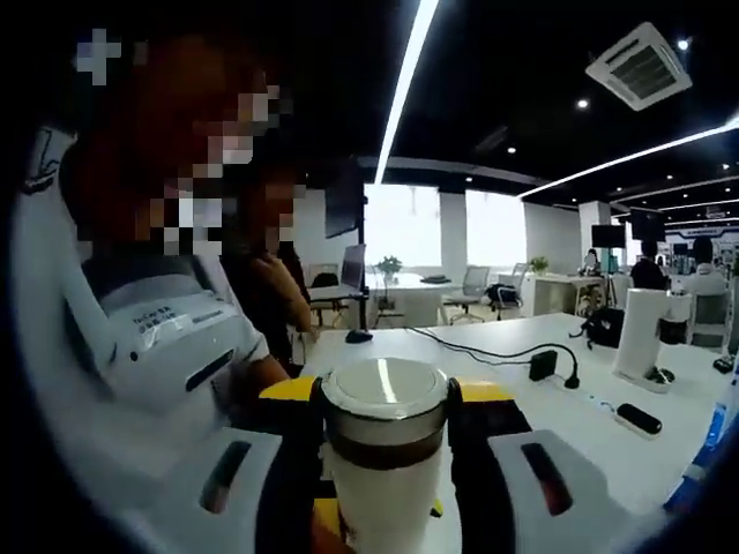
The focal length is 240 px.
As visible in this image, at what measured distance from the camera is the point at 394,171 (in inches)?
194.30

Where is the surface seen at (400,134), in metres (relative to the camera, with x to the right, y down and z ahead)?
(0.266, -2.171, 3.435)

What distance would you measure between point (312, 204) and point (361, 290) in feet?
12.40

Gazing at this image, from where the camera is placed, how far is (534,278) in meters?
3.29

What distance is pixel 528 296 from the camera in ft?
11.06

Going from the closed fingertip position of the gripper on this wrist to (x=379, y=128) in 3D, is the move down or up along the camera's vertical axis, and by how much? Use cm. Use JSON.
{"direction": "up", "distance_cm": 215.1}

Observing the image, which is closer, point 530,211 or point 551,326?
point 551,326

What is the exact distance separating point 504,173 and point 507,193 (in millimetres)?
997

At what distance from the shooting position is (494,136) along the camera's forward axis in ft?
10.29

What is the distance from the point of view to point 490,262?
5155 millimetres

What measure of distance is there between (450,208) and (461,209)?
25.7 cm

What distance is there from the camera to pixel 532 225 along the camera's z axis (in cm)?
505.8

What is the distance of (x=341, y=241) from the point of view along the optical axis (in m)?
4.54

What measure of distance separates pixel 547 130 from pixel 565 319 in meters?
3.28

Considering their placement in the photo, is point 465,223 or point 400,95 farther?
point 465,223

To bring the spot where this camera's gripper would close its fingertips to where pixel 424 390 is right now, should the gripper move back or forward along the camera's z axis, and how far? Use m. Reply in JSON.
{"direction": "back", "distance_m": 0.034}

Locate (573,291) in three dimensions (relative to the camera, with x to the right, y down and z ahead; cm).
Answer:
(292.8, 31.4, 291.2)

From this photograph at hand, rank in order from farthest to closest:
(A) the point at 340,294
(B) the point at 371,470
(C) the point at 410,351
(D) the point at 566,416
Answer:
(A) the point at 340,294 > (C) the point at 410,351 > (D) the point at 566,416 > (B) the point at 371,470

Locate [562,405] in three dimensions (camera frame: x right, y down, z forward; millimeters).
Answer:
(341, 256, 315)

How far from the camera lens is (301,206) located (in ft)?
14.81

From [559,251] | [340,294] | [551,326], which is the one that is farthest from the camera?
[559,251]

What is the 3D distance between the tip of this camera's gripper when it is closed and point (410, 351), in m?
0.61

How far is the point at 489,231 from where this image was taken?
520.9 centimetres

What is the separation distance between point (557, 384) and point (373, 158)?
423.7cm

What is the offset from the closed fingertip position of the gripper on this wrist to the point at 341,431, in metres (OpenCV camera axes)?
(-0.028, 0.009, -0.046)

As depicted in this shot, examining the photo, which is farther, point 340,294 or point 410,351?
point 340,294

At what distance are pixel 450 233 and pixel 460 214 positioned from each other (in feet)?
1.75
